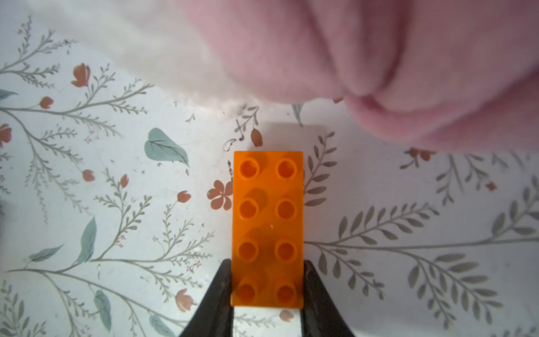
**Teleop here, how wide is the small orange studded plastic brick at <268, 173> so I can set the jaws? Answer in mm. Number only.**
32

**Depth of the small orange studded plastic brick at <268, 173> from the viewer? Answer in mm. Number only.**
87

